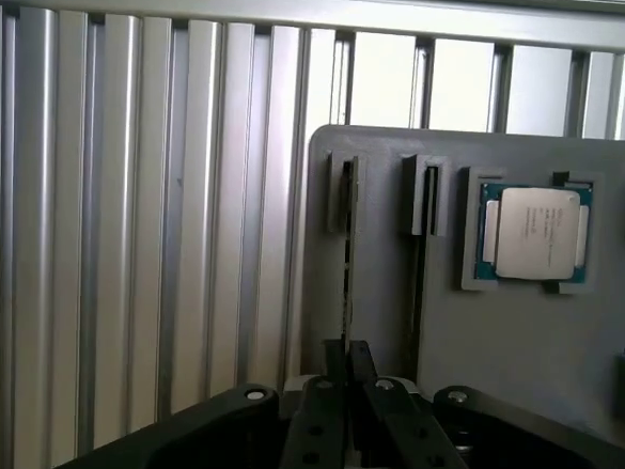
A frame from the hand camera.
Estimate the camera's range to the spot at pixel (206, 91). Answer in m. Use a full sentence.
In camera coordinates, the spot at pixel (206, 91) has a depth of 0.21 meters.
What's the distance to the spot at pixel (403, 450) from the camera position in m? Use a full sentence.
From the lens, the spot at pixel (403, 450) is about 0.08 meters away.
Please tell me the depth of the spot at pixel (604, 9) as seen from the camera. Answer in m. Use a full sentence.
From where the picture was taken, the spot at pixel (604, 9) is about 0.21 meters away.
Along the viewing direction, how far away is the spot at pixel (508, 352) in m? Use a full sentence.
The depth of the spot at pixel (508, 352) is 0.21 meters.
